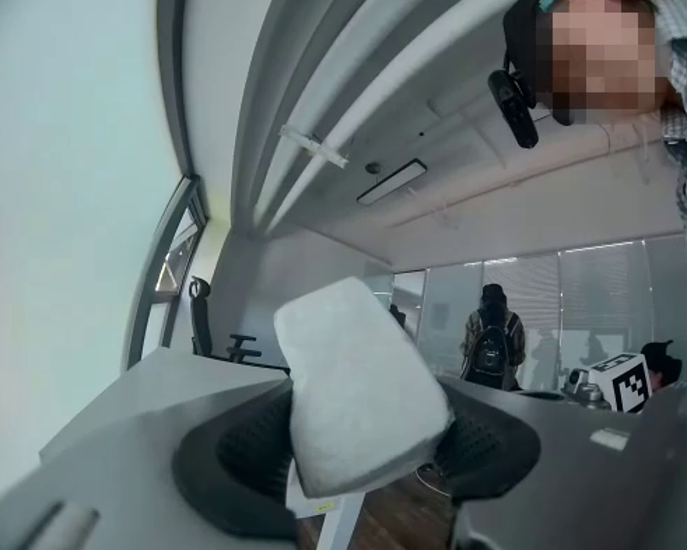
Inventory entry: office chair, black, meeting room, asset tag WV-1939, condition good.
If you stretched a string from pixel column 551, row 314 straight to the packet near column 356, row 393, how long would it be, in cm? approximately 304 centimeters
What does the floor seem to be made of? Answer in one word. Wood
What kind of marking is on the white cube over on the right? It has a black-and-white square marker pattern that looks like a fiducial tag.
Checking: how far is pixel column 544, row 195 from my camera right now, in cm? approximately 210 centimeters
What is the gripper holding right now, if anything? A pale, whitish block-like packet
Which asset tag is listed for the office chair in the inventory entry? The office chair's asset tag is listed as WV-1939.
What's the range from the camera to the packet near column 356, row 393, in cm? approximately 8 centimeters
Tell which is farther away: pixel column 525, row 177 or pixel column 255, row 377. pixel column 525, row 177
